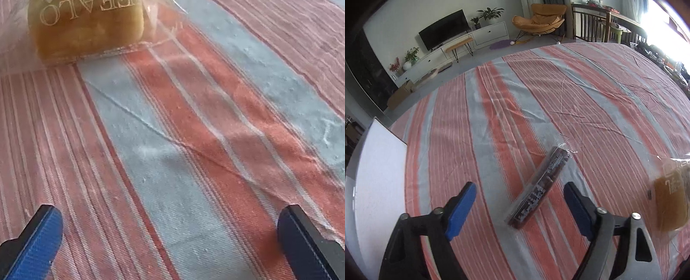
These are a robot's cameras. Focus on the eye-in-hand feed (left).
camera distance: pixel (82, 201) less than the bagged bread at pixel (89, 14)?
yep
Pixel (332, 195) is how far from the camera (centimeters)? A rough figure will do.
I'd say 12 centimeters.
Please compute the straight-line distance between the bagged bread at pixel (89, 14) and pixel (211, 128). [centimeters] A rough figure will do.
I'd say 9 centimeters.
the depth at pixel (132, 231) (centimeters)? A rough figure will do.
It's about 12 centimeters away.
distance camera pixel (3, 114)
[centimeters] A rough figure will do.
It's about 17 centimeters away.
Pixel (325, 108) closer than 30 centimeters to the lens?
yep
